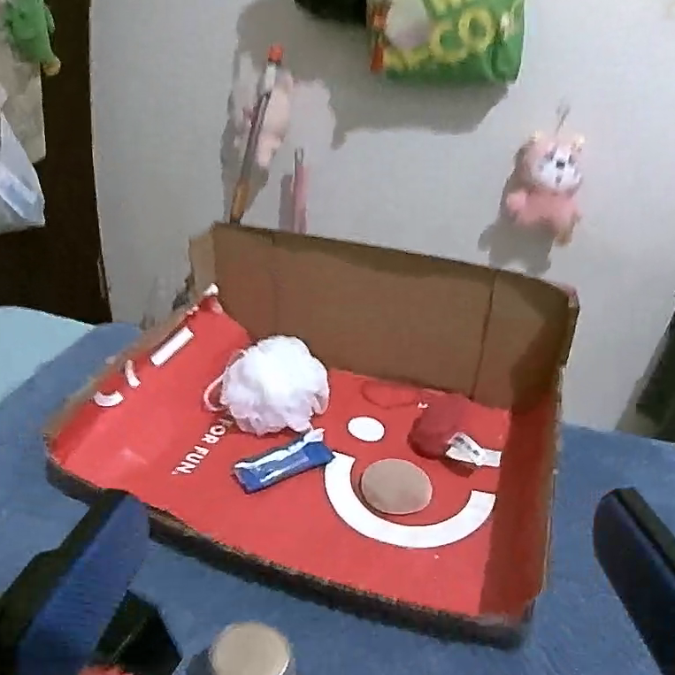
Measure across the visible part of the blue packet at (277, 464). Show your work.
Real span ≈ 7.5 cm
Edges: (238, 482), (325, 444)
Span in pixels = √((325 - 238)² + (482 - 444)²) = 95 px
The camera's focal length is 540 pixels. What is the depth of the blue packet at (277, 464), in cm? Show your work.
Distance = focal length × real span / span in pixels = 540 × 7.5 / 95 = 42.6 cm
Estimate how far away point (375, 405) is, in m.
0.502
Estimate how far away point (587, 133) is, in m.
1.128
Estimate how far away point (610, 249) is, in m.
1.238
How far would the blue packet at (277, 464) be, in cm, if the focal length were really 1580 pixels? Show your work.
Distance = focal length × real span / span in pixels = 1580 × 7.5 / 95 = 124.7 cm
